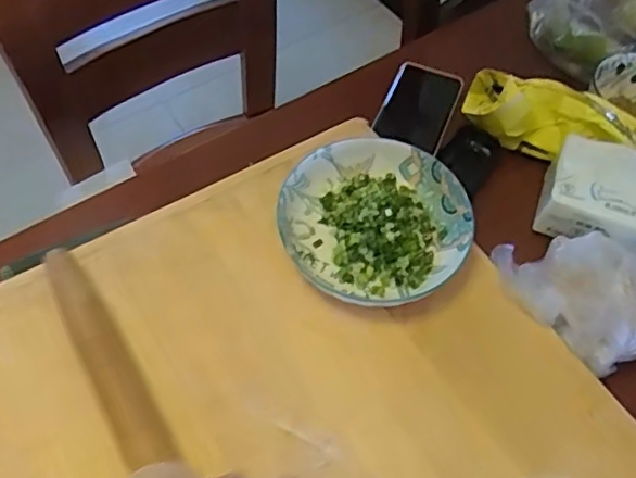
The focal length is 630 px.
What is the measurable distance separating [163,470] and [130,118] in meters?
1.335

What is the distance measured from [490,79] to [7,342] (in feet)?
1.780

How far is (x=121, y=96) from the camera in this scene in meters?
0.939

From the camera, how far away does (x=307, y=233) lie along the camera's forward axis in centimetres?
58.4

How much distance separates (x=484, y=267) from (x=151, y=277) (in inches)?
11.58

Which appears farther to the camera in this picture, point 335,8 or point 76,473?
point 335,8

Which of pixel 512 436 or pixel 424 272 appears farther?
pixel 424 272

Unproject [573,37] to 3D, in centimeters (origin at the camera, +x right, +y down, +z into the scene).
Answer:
(29.3, -23.1, 71.9)

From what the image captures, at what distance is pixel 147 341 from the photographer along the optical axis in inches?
19.78

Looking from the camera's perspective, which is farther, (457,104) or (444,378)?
(457,104)

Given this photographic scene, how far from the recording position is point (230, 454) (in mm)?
481

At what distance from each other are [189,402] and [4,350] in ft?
0.524

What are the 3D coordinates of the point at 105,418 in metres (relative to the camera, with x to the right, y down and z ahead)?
(-0.164, 0.139, 0.484)

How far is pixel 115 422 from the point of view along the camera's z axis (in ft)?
1.587

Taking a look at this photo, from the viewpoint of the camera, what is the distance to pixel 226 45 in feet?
3.290

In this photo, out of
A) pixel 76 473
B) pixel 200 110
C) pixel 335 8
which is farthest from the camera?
pixel 335 8

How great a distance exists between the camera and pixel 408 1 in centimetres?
93.7

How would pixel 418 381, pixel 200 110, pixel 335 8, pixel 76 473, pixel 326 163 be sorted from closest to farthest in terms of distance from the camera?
pixel 76 473, pixel 418 381, pixel 326 163, pixel 200 110, pixel 335 8

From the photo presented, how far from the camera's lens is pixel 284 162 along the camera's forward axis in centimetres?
63.7

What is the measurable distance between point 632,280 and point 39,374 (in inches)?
19.62

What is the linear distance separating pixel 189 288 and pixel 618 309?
36.2 centimetres

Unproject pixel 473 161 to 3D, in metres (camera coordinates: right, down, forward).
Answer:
(0.173, -0.086, 0.695)

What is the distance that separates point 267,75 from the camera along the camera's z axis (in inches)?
43.19
